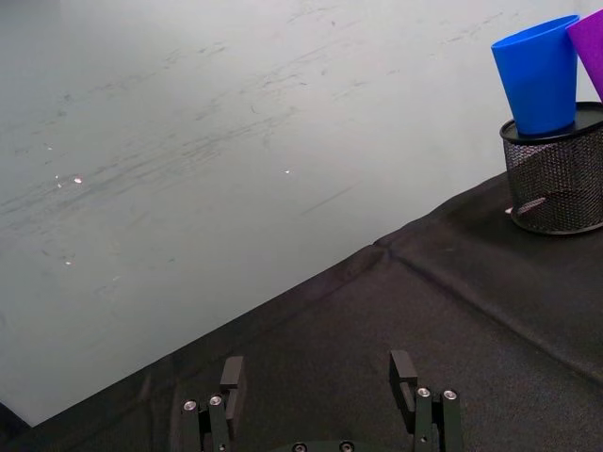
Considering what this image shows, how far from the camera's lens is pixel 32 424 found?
2.208 feet

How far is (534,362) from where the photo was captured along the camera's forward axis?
0.248 metres

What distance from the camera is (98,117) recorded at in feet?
1.876

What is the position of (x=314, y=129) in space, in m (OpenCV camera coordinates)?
(0.021, -0.170, 0.694)

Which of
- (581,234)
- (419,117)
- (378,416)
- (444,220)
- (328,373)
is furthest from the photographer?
(419,117)

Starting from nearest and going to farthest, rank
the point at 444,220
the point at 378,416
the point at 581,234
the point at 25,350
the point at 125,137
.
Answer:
the point at 378,416, the point at 581,234, the point at 444,220, the point at 125,137, the point at 25,350

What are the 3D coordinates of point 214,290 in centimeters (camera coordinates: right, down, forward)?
(-17.2, 13.6, 72.0)

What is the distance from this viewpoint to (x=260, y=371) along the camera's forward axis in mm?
335

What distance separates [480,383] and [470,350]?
29 millimetres

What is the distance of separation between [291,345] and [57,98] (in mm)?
505

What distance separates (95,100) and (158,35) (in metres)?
0.139

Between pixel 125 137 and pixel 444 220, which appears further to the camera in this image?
pixel 125 137

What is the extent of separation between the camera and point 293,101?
666 millimetres

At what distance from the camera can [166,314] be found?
2.301 feet

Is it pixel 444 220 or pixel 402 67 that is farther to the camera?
pixel 402 67

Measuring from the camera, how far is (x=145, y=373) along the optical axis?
15.45 inches

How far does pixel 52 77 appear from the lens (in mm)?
538

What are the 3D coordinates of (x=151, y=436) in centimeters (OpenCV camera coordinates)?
(-12.9, 18.4, 31.3)

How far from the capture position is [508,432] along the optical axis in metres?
0.217

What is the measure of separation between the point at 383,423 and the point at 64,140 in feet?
1.927

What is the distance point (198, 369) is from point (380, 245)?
240mm

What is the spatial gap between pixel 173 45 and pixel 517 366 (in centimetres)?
60.7

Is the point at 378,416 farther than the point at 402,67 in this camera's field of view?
No
